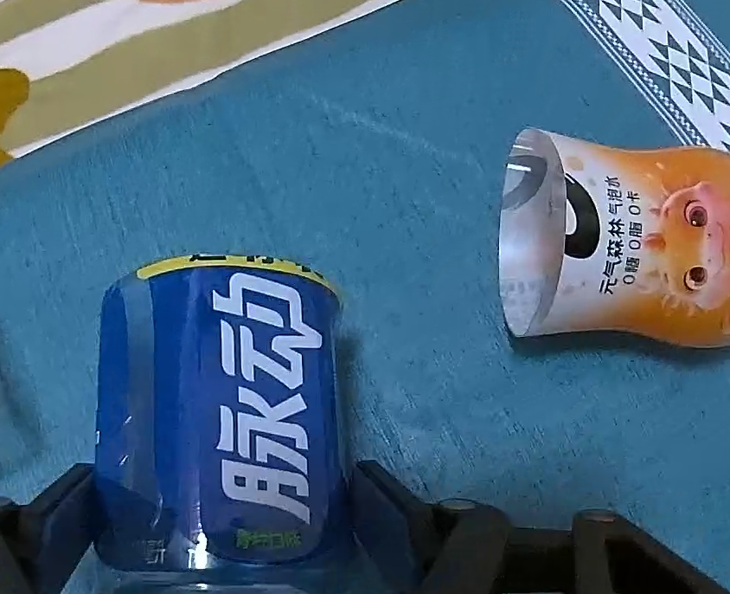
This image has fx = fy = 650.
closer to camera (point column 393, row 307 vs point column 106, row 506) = point column 106, row 506
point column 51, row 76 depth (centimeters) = 50
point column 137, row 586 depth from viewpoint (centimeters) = 12
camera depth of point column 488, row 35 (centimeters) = 26
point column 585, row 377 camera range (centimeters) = 20
